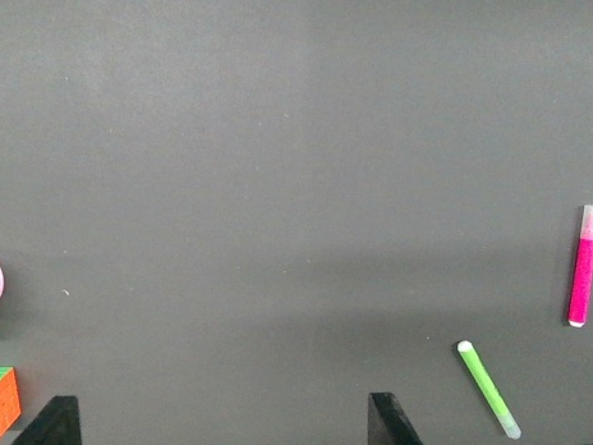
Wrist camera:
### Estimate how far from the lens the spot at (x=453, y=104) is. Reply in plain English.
51.5 centimeters or so.

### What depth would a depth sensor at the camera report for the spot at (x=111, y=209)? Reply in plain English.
Close to 50.9 centimeters.

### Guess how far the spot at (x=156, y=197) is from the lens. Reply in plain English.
Looks like 51.0 centimeters.

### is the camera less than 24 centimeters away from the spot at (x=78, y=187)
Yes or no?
no

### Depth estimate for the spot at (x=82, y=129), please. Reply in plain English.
I'd say 49.4 centimeters.

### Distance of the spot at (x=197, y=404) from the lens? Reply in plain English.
Around 55.1 centimeters.

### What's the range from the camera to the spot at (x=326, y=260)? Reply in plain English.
Close to 53.2 centimeters.

